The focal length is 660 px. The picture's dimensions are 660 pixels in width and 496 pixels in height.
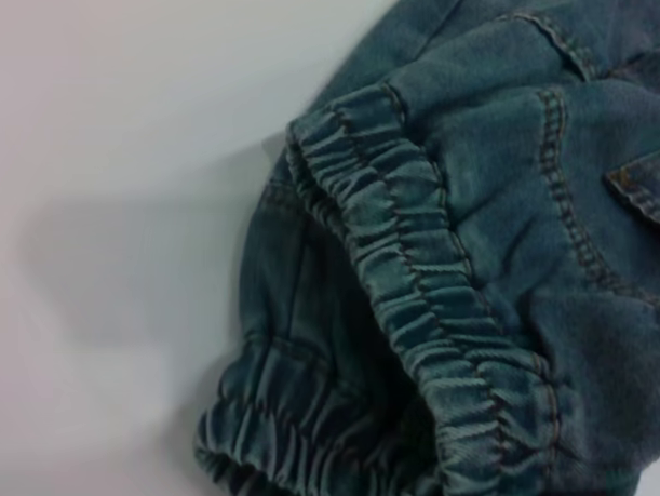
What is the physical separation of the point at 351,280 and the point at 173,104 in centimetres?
9.8

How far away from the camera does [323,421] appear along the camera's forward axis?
211mm

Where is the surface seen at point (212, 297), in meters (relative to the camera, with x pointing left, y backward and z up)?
(0.041, -0.230, -0.017)

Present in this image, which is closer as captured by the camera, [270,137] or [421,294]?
[421,294]

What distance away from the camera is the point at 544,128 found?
0.809 ft

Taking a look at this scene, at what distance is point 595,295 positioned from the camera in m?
0.23

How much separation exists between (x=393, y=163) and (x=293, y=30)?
3.60 inches

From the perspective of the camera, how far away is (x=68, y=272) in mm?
222

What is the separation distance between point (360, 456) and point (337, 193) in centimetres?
8.5

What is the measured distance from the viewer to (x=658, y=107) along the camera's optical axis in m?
0.27

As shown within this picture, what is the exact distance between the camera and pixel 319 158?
0.729 feet

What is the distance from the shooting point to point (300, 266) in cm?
23.1

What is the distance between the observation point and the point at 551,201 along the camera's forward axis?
0.25 metres

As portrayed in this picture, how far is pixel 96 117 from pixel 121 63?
26 millimetres

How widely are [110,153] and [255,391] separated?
102 mm

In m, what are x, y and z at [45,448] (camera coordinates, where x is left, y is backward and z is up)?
(0.087, -0.202, -0.061)

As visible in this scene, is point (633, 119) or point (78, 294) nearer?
point (78, 294)

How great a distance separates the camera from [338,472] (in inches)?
8.17

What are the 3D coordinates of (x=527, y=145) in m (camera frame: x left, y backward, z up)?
(-0.073, -0.245, 0.038)

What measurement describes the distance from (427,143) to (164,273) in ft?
0.34
